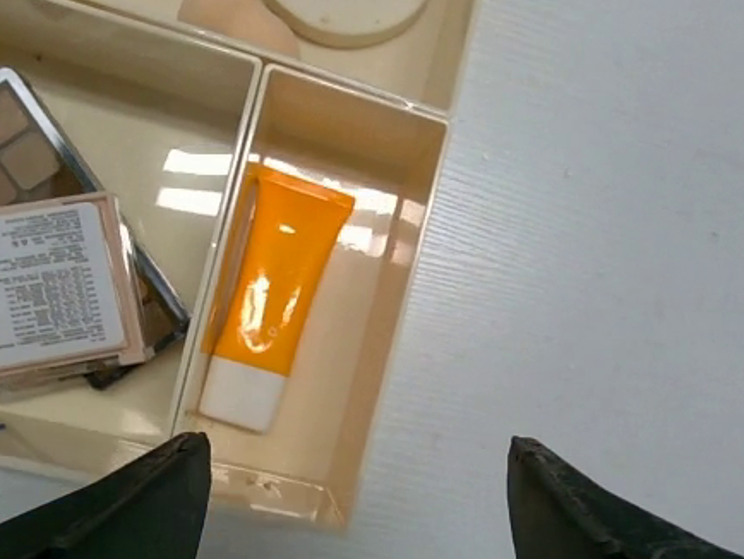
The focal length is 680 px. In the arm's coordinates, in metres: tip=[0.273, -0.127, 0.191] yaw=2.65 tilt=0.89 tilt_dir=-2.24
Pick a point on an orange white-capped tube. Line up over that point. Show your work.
Orange white-capped tube: pixel (299, 216)
Where the gripper would land: (291, 402)
Gap right in the image ≈ 0.002 m
Gap up in the image ≈ 0.086 m
Image right, in the arm's axes = (cos(yaw), sin(yaw)) = (cos(2.65), sin(2.65)) = (-0.882, 0.472)
Image up, in the arm's axes = (-sin(yaw), cos(yaw)) = (-0.472, -0.882)
Move = gap right * image right + gap up * image up = 0.002 * (-0.882, 0.472) + 0.086 * (-0.472, -0.882) = (-0.042, -0.075) m
New position = tip + move = (0.273, -0.127) + (-0.042, -0.075) = (0.231, -0.202) m
Length of the move = sqrt((-0.042)^2 + (-0.075)^2) = 0.086 m
Already lined up (within 0.02 m)? 0.086 >= 0.02, so no
